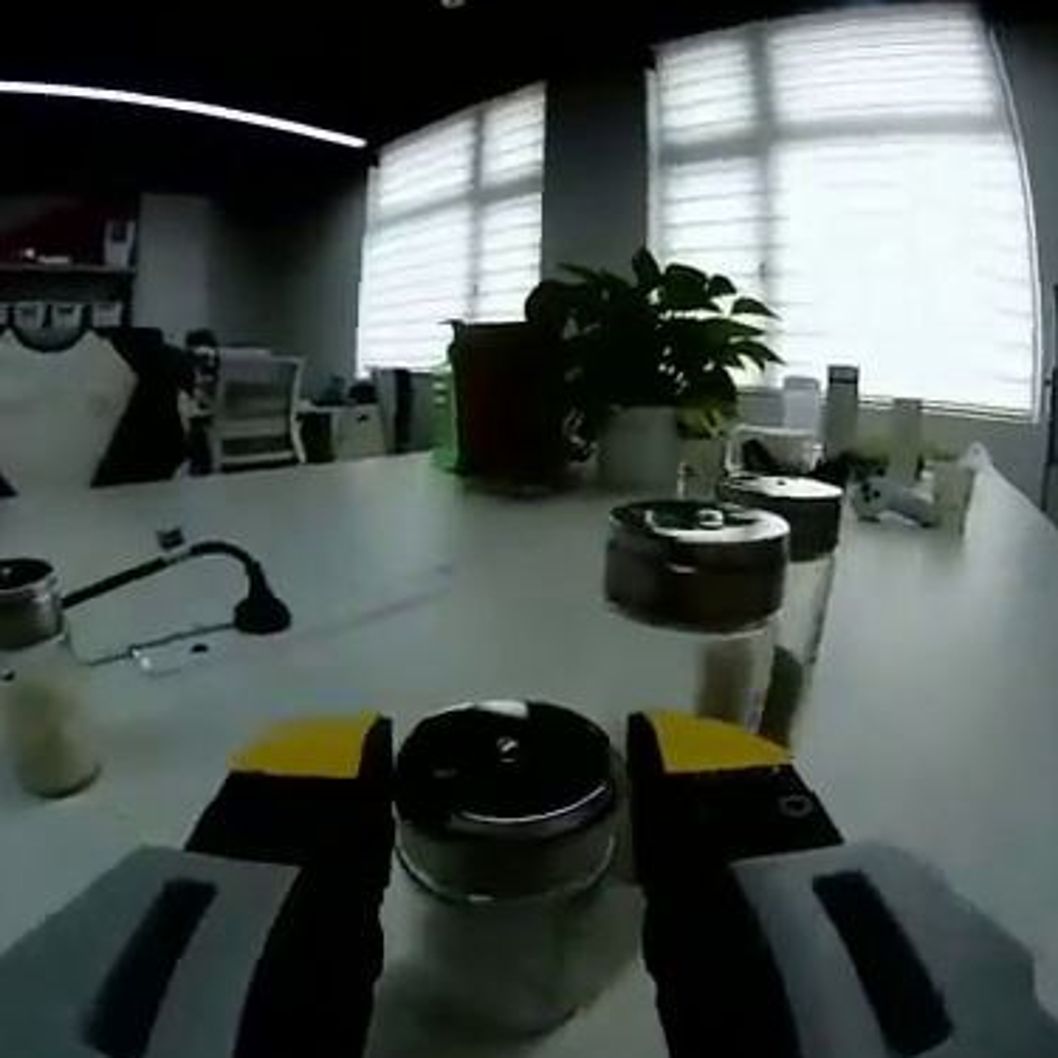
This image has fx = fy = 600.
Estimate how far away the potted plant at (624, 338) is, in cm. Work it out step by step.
Real span: about 34.0 cm
Endpoints: (557, 277), (722, 427)
Span in pixels = sqrt((722 - 557)^2 + (427 - 277)^2) = 223 px
Depth = focal length * real span / span in pixels = 600 * 34.0 / 223 = 91.5 cm
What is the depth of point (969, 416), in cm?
175.1
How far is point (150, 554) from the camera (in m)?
0.467
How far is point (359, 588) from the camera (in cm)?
43.9
